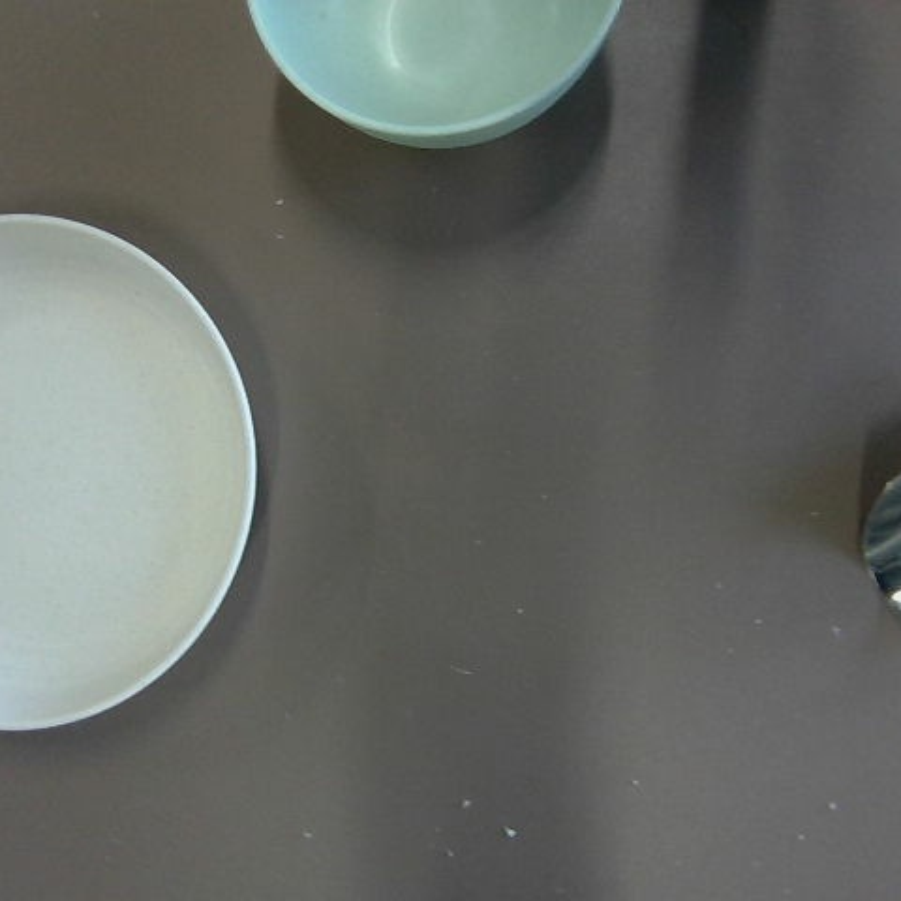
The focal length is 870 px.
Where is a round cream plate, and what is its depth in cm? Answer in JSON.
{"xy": [62, 460], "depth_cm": 36.1}
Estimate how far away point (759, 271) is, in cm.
32.9
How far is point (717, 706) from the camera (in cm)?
32.4
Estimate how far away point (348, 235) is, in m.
0.352
